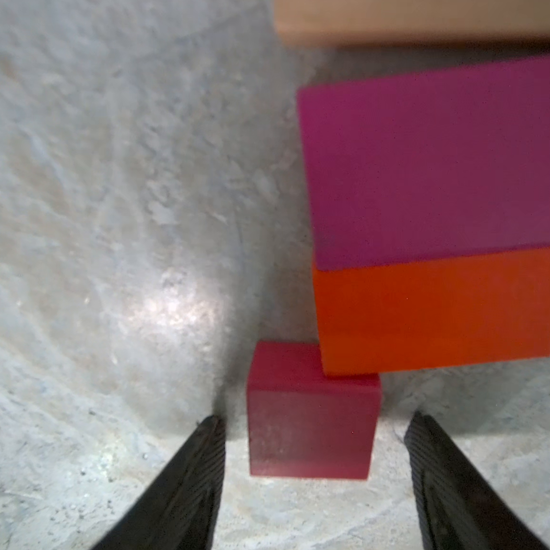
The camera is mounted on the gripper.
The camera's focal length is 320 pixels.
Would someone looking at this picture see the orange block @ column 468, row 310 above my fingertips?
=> yes
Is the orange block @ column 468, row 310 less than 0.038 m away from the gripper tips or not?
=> no
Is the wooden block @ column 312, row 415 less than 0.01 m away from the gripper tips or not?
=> no
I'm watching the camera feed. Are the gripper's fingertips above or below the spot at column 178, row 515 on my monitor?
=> above
